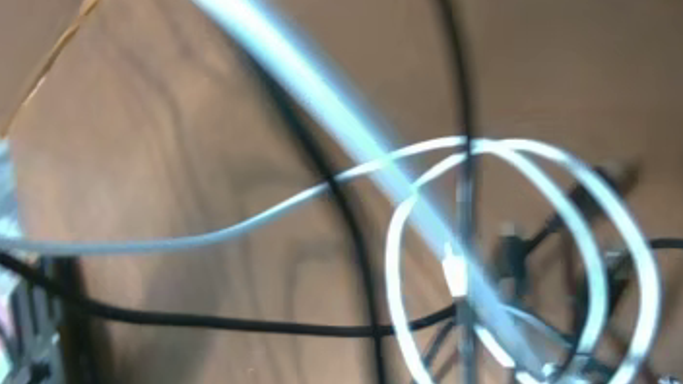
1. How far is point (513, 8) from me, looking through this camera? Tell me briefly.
Relative to the camera, point (513, 8) sits at a depth of 0.326 m.
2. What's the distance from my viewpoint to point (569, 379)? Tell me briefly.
From the viewpoint of this photo, point (569, 379) is 0.220 m away.
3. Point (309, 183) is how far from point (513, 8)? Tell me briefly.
The distance separating point (513, 8) and point (309, 183) is roughly 0.152 m.
